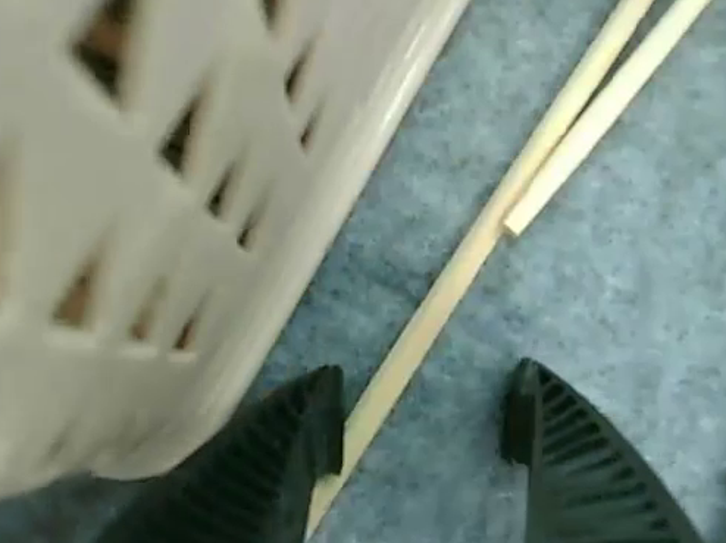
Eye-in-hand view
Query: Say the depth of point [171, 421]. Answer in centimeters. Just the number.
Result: 13.2
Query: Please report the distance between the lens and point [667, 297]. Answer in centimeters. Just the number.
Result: 14.5
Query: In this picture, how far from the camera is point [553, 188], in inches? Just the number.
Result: 5.6
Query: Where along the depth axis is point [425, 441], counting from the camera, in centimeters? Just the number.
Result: 13.9
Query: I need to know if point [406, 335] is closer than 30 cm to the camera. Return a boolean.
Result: true
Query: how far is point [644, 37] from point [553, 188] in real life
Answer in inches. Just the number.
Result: 1.7
